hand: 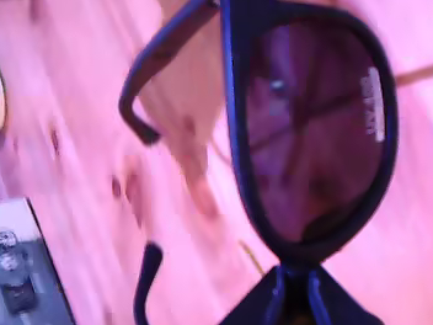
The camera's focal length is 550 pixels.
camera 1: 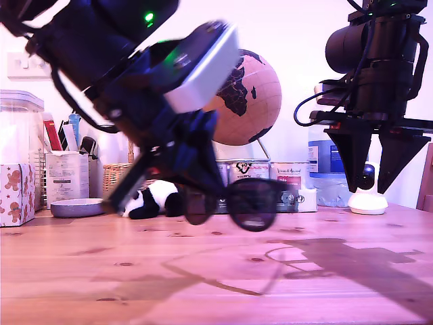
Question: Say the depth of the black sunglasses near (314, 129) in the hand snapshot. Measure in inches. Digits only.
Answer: 4.7

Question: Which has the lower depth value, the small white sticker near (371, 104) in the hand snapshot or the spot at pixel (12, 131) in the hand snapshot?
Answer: small white sticker near (371, 104) in the hand snapshot

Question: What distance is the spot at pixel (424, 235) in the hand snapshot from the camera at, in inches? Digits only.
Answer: 7.9

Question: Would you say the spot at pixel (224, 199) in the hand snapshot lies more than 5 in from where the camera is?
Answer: yes

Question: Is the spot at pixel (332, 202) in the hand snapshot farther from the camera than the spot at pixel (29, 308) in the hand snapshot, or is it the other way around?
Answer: spot at pixel (29, 308) in the hand snapshot

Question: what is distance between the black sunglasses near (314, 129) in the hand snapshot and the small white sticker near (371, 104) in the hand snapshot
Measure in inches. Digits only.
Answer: 0.5

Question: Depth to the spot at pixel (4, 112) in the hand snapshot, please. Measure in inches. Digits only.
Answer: 22.5

